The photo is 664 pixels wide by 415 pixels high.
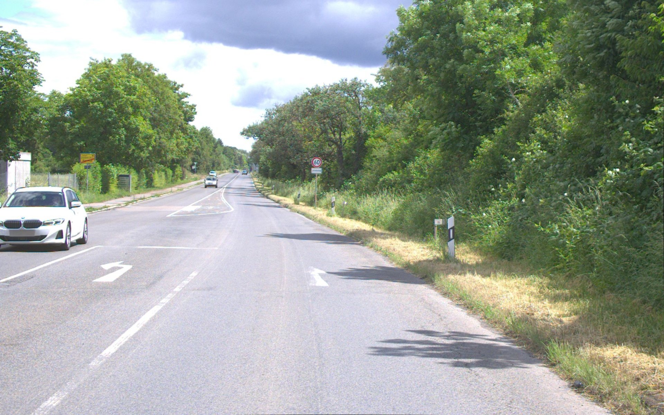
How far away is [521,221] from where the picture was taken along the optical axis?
2230 cm

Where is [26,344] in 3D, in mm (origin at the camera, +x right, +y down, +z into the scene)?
(-2798, 1298, 10939)

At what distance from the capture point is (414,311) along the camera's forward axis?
14.6m

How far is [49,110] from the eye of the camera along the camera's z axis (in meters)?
50.7

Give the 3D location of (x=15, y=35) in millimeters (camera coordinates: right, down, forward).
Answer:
(-12800, -6799, 48279)

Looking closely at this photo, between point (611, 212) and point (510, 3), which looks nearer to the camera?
point (611, 212)

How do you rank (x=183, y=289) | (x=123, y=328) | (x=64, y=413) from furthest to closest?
(x=183, y=289) > (x=123, y=328) > (x=64, y=413)

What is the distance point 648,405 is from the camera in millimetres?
7684

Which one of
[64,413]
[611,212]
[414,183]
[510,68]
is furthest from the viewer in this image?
[414,183]

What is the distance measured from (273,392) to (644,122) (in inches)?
462

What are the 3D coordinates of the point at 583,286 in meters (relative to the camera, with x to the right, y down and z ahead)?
(3.61, 1.17, 16.84)

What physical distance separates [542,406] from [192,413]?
2.43 m

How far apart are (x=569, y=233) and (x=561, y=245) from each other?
44cm

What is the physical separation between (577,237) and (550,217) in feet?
7.44

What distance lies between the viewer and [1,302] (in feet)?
48.8

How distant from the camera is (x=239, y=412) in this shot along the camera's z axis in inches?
306

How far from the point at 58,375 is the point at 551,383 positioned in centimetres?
387

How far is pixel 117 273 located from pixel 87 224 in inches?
361

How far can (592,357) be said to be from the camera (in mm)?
9866

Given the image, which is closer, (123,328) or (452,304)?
(123,328)

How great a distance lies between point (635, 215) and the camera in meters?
15.6

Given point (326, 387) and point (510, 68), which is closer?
point (326, 387)

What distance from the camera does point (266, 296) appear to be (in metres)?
16.0
